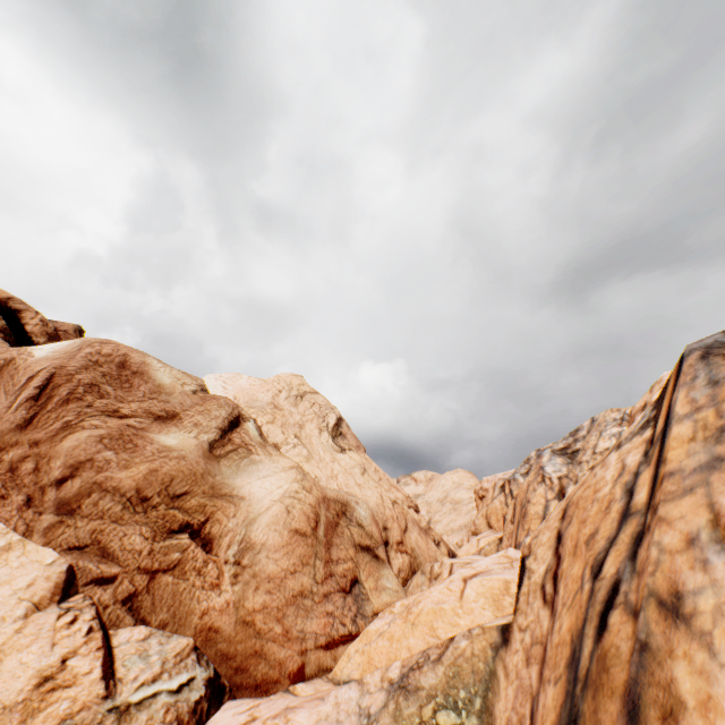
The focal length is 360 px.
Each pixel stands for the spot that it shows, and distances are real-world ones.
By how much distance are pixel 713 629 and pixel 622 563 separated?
65.5 inches

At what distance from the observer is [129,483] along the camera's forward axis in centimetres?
1228

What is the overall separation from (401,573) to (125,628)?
38.2 ft

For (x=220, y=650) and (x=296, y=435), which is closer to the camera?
(x=220, y=650)

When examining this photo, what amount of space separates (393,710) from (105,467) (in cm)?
1114

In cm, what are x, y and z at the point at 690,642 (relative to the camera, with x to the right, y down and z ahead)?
(214, 183, 236)

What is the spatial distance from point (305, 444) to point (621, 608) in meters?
19.8

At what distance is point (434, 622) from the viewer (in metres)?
11.3

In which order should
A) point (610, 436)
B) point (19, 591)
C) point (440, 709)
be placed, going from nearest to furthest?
point (440, 709), point (19, 591), point (610, 436)

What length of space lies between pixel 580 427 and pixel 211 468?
2750 centimetres

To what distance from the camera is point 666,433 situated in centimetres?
392

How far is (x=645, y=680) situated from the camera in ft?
8.33

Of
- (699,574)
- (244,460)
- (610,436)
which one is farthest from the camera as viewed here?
(610,436)

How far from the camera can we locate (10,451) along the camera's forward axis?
11867 millimetres

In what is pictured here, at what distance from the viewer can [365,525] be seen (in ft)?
54.0

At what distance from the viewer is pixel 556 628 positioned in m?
5.08

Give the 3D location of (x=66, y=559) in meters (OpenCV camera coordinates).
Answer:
(-8.84, 5.87, 10.82)

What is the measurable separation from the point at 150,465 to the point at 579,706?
1354cm

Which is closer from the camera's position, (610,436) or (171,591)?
(171,591)

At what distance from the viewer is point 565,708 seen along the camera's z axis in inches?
146

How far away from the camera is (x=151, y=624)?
423 inches

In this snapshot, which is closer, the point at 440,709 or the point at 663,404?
the point at 663,404

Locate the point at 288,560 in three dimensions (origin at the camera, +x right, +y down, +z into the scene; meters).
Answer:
(-2.57, 6.85, 12.55)
